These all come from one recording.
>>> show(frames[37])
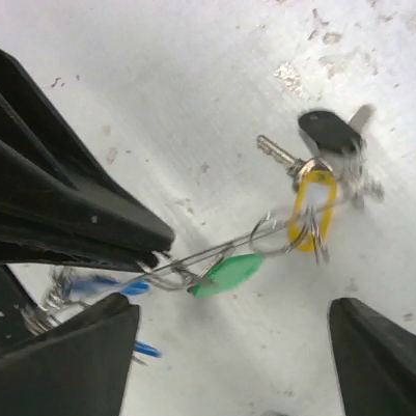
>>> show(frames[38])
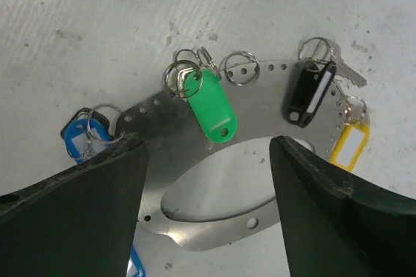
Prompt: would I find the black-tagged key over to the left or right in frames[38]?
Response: right

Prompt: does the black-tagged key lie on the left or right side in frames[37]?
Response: right

